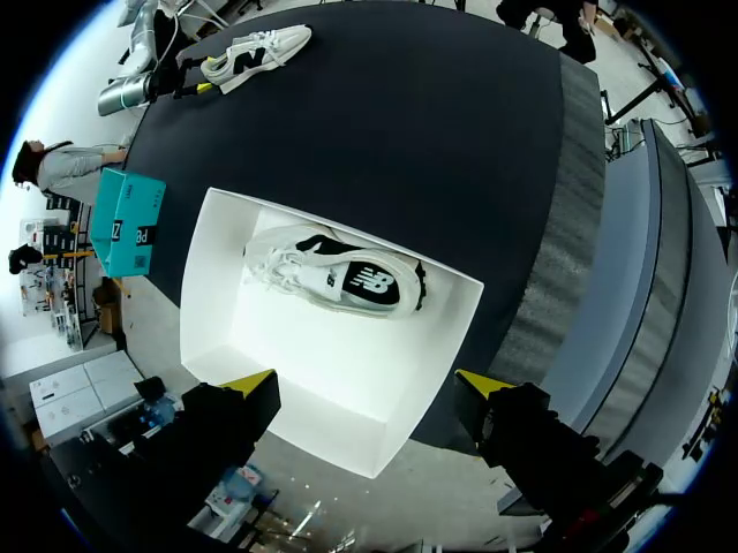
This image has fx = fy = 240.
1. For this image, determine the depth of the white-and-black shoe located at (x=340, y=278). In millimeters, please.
Maybe 303 mm.
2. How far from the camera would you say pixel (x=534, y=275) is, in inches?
About 13.0 in.
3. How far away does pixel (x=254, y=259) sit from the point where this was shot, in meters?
That's 0.352 m.
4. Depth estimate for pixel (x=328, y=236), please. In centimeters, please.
That's 36.2 cm.
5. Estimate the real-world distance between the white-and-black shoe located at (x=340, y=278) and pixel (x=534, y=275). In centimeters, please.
Estimated: 30.6 cm.
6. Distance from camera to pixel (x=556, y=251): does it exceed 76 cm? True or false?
false
